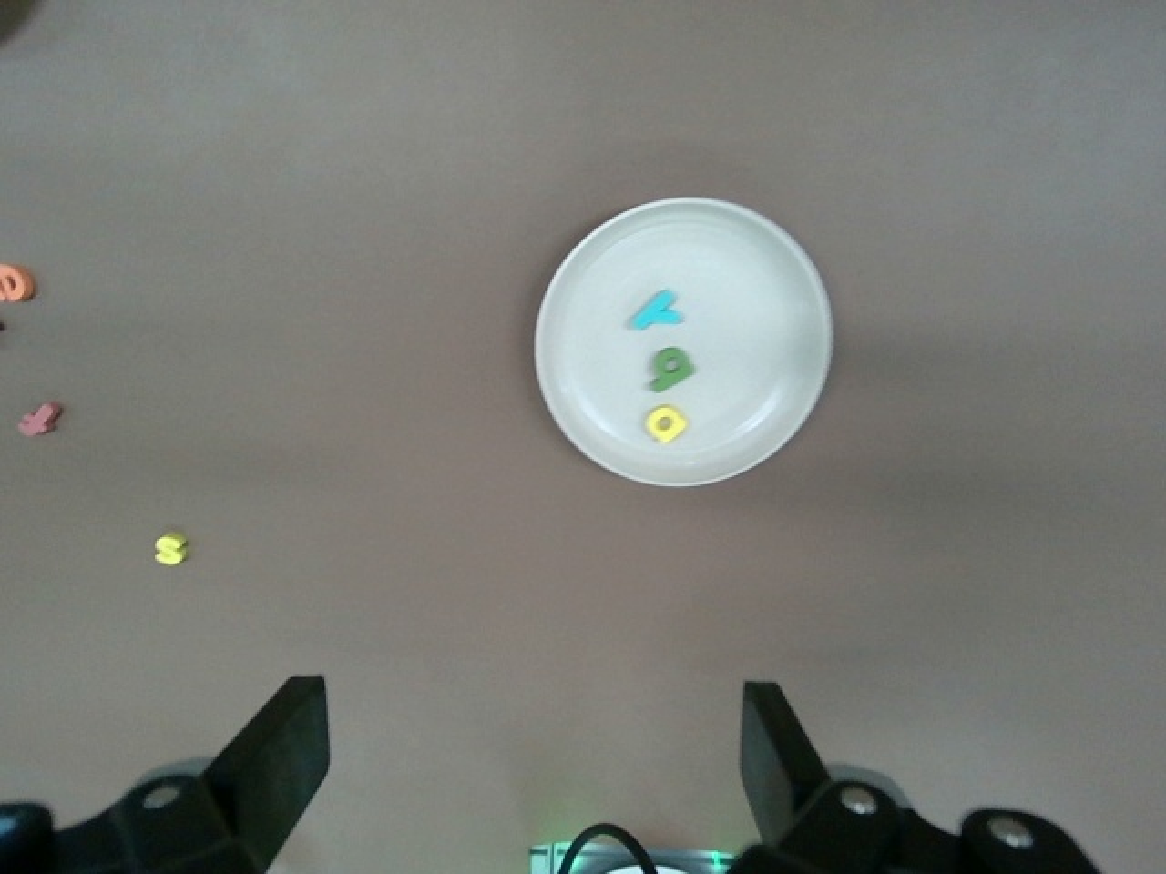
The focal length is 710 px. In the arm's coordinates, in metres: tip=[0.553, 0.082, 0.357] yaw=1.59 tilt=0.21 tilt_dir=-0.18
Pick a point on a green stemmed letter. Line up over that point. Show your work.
Green stemmed letter: at (669, 366)
Going straight down, the gripper lands at: (587, 367)
Offset right in the picture ≈ 0.059 m
Offset up in the picture ≈ 0.000 m
Picture right, in the arm's axes = (cos(yaw), sin(yaw)) = (cos(1.59), sin(1.59)) = (-0.019, 1.000)
Picture up, in the arm's axes = (-sin(yaw), cos(yaw)) = (-1.000, -0.019)
Move = offset right × picture right + offset up × picture up = 0.059 × (-0.019, 1.000) + 0.000 × (-1.000, -0.019) = (-0.001, 0.059) m
Target = tip + move = (0.553, 0.082) + (-0.001, 0.059) = (0.552, 0.141) m
Length of the move = √((-0.001)² + 0.059²) = 0.059 m
Lined up before the move (within 0.02 m)? 0.059 ≥ 0.02, so no
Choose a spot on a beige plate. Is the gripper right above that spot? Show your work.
Beige plate: at (749, 292)
Going straight down, the gripper lands at: (587, 367)
Offset right in the picture ≈ 0.112 m
Offset up in the picture ≈ 0.052 m
Picture right, in the arm's axes = (cos(yaw), sin(yaw)) = (cos(1.59), sin(1.59)) = (-0.019, 1.000)
Picture up, in the arm's axes = (-sin(yaw), cos(yaw)) = (-1.000, -0.019)
Move = offset right × picture right + offset up × picture up = 0.112 × (-0.019, 1.000) + 0.052 × (-1.000, -0.019) = (-0.054, 0.111) m
Target = tip + move = (0.553, 0.082) + (-0.054, 0.111) = (0.499, 0.193) m
Length of the move = √((-0.054)² + 0.111²) = 0.123 m
Lined up (within 0.02 m)? 0.123 ≥ 0.02, so no
